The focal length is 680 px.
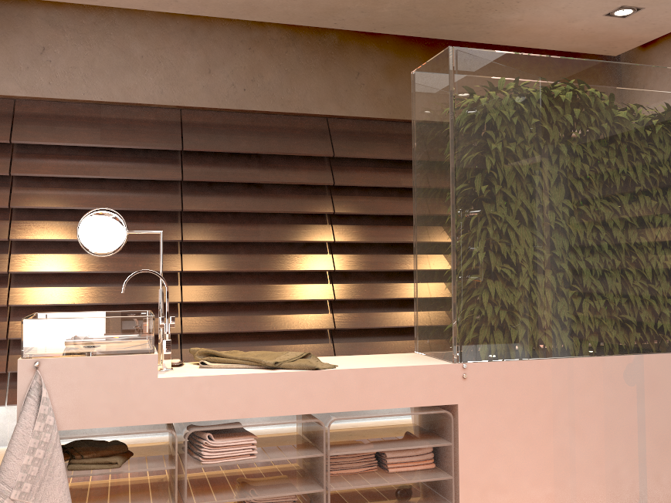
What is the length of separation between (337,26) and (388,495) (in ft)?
9.45

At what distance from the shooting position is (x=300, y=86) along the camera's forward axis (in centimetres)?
453

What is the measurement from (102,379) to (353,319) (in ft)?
8.21

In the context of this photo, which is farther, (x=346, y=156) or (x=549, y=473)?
(x=346, y=156)

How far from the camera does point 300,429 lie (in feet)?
8.79

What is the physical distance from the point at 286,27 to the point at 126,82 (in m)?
1.11

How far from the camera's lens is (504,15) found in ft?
13.6

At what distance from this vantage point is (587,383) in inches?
108

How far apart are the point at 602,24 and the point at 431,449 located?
3063mm

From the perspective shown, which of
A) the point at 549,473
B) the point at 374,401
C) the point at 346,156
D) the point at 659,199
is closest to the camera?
the point at 374,401

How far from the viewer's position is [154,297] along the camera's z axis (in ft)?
13.6

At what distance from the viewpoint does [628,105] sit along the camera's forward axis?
283cm

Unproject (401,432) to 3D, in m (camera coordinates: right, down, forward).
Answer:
(0.26, 0.72, 2.73)

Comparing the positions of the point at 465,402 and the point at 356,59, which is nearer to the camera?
the point at 465,402

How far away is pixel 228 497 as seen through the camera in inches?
91.3

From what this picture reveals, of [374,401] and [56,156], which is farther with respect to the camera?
[56,156]

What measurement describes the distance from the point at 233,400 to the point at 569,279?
1.39m

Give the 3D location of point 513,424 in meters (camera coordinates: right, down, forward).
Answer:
(0.68, 0.66, 2.63)

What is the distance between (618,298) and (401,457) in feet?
3.57

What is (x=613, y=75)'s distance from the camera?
281 centimetres

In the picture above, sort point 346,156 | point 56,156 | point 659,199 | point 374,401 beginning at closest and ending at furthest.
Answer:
point 374,401, point 659,199, point 56,156, point 346,156

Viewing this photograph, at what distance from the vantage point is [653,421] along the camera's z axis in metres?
2.83

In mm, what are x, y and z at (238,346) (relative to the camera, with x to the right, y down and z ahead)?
(-616, 603, 4333)
